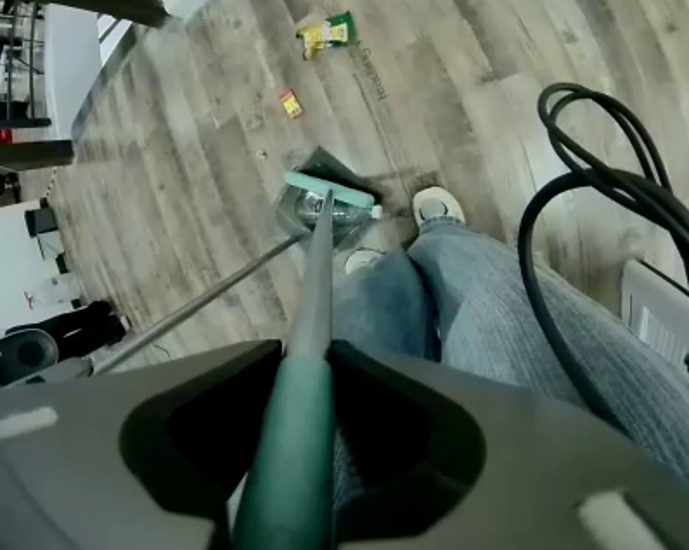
viewer distance to the wrapper at (329,35) - 52 cm
the scrap at (293,104) depth - 65 cm
the point at (347,0) distance from lens - 48 cm
the point at (258,253) camera range - 92 cm
